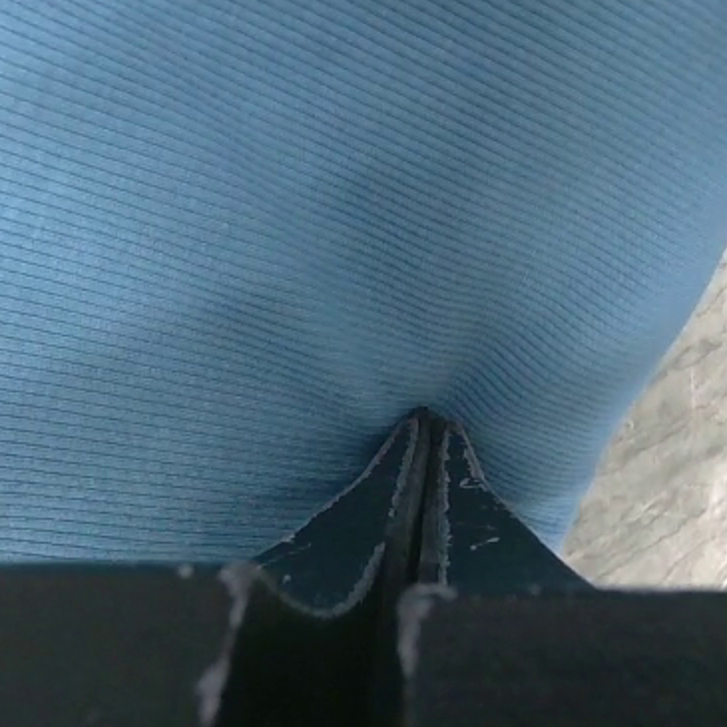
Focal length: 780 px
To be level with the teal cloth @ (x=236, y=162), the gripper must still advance 0.5 in.
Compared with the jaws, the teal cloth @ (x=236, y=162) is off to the left.
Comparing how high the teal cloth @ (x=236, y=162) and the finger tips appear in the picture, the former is higher.
